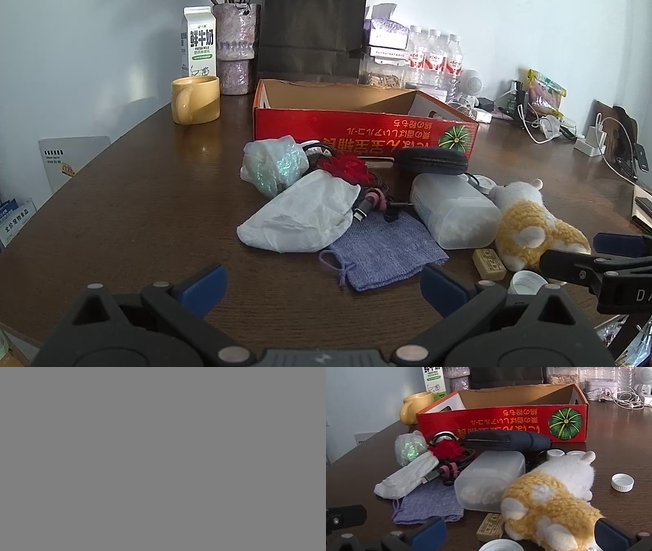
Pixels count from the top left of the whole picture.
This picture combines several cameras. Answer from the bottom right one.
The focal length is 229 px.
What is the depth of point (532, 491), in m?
0.191
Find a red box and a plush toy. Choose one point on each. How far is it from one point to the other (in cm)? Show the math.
Red box: pixel (508, 419), depth ≈ 39.6 cm
Plush toy: pixel (551, 505), depth ≈ 18.2 cm
Gap across the image ≈ 12.2 cm
Depth gap = 39.6 - 18.2 = 21.4 cm
Straight-line distance = √(gap across the image² + depth gap²) = √(12.2² + 21.4²) = 24.6 cm
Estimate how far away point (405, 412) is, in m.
0.551
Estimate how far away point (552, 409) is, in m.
0.377
